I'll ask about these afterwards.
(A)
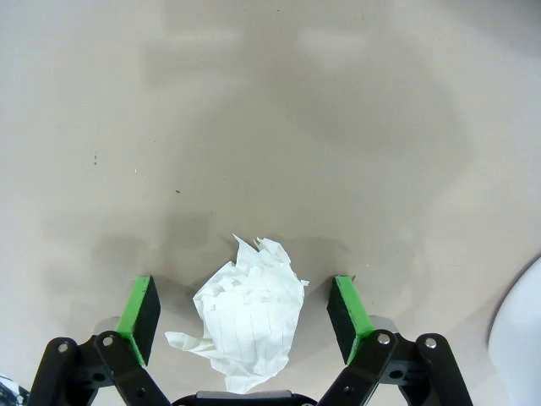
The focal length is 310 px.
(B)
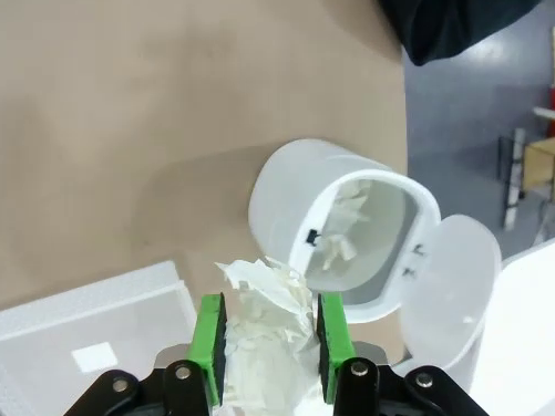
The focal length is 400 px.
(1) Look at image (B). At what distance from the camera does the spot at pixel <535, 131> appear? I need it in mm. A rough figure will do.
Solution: approximately 1688 mm
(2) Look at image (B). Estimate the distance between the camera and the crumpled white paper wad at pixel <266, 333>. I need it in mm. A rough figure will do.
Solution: approximately 130 mm
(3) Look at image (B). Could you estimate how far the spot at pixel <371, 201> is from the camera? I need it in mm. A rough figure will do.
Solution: approximately 408 mm
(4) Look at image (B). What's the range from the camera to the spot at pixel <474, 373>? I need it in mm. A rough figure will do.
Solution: approximately 666 mm
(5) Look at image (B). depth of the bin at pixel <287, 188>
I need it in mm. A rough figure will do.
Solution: approximately 329 mm
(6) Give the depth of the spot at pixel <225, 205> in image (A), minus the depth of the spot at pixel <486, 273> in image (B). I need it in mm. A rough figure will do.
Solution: -112 mm
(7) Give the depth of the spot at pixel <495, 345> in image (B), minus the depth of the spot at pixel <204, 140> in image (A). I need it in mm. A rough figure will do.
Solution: 549 mm
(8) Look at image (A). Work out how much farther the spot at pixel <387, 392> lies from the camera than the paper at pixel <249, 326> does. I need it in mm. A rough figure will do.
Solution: approximately 78 mm
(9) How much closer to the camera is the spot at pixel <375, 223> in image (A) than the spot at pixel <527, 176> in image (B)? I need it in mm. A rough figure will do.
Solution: 1436 mm
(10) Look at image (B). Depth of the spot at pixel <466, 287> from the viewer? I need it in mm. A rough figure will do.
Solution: approximately 249 mm
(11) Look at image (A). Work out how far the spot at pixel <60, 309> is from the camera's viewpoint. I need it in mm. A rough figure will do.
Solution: approximately 156 mm
